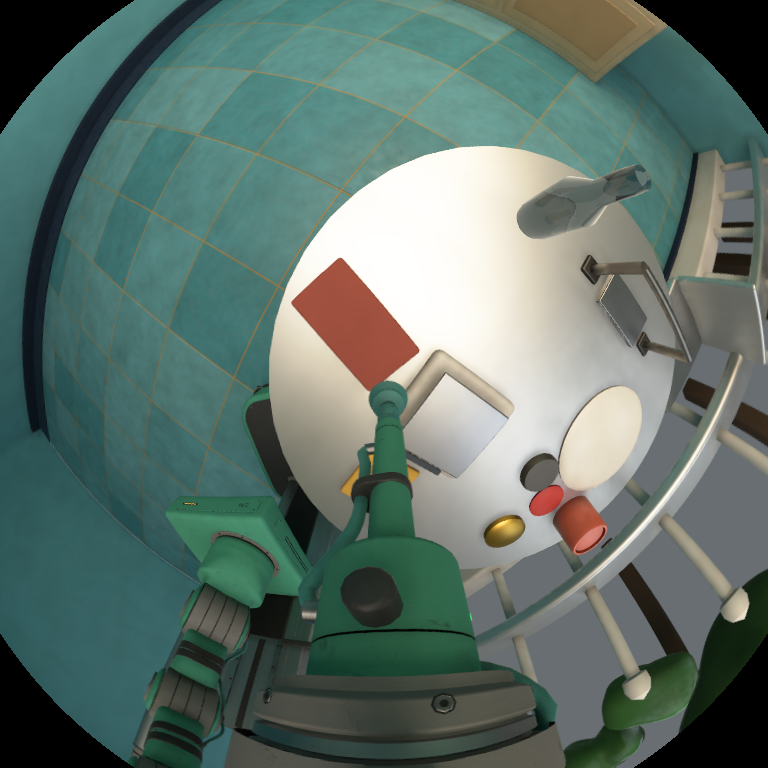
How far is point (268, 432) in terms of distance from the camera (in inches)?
39.96

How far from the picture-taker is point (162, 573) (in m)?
1.709

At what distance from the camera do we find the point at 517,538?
0.520m

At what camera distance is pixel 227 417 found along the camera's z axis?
1.289 meters

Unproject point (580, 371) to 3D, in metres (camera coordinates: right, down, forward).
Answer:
(0.362, -0.023, 0.419)

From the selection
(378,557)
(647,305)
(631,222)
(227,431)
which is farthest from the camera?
(227,431)

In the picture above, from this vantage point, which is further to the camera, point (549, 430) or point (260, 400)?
point (260, 400)

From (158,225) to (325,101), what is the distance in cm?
107.7

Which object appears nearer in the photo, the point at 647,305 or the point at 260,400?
the point at 647,305

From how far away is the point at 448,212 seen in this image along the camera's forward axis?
13.73 inches

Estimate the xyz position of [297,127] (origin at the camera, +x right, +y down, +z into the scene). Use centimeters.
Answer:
(-40.4, -119.9, 84.7)

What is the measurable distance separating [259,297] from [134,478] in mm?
1898

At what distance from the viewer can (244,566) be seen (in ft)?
1.335

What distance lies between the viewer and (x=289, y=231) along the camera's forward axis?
1019 mm

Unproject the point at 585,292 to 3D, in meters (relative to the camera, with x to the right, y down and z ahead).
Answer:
(0.354, -0.161, 0.376)

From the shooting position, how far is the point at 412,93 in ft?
2.569

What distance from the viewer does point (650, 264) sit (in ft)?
1.131

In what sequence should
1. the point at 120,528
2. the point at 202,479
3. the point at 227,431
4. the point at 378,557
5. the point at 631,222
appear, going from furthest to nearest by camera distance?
the point at 120,528 > the point at 202,479 > the point at 227,431 > the point at 631,222 > the point at 378,557

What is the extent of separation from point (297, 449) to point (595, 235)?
67.2 centimetres

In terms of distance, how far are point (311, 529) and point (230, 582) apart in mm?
414

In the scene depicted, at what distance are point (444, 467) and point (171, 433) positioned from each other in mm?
1693

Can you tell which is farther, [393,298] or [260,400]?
[260,400]

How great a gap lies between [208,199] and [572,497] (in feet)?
5.946
